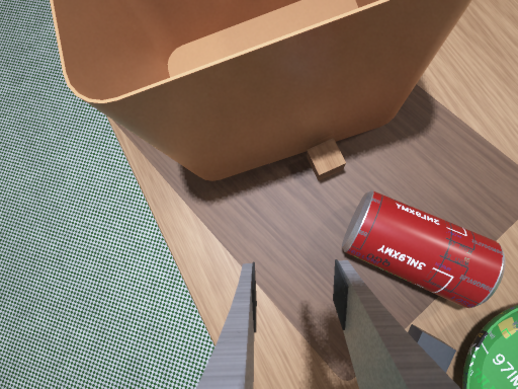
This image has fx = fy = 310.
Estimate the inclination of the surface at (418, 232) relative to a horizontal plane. 13 degrees
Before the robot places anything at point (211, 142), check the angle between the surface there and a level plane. 90 degrees
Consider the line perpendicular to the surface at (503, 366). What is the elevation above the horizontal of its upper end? 90 degrees
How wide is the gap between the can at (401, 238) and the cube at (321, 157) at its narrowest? 37 mm
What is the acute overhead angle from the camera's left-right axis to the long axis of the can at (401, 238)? 25 degrees
